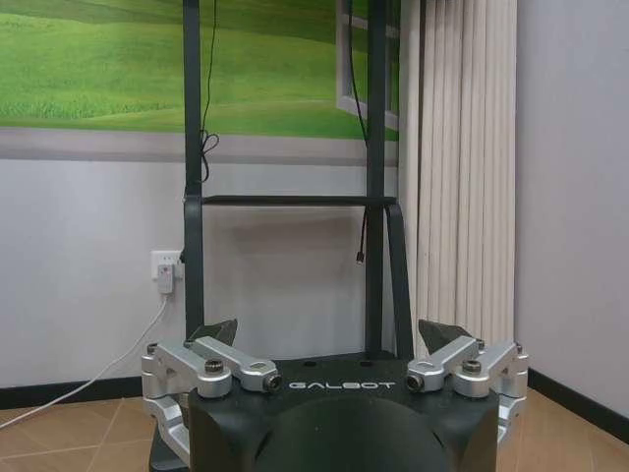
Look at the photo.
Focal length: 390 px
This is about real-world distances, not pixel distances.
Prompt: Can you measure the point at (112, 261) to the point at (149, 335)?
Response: around 24.2 centimetres

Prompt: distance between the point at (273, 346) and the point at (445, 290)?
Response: around 55.9 centimetres

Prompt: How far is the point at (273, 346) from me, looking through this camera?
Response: around 121.6 centimetres

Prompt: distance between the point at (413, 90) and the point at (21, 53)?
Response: around 106.2 centimetres

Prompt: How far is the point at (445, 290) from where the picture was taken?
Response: around 116.3 centimetres

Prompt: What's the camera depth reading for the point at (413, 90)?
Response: around 110.7 centimetres

